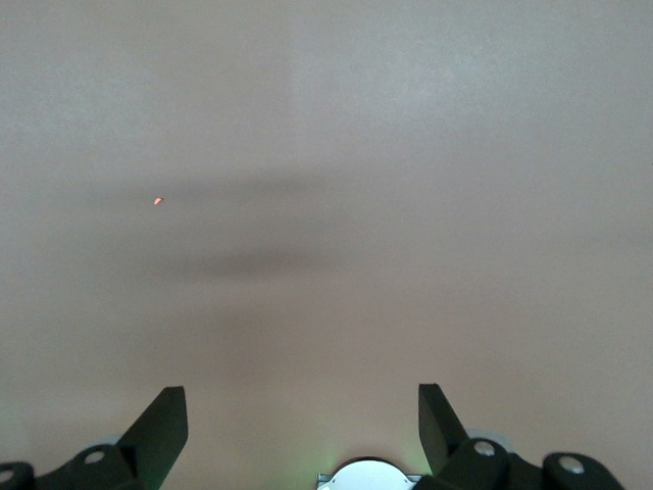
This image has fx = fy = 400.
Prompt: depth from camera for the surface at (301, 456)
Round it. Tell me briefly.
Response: It's roughly 69 cm from the lens.

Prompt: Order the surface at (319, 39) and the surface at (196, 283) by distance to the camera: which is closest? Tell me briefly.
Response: The surface at (319, 39), it seems.

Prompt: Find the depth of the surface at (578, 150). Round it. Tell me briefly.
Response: Around 51 cm.

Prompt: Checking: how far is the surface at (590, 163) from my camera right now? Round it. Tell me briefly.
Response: Approximately 52 cm.

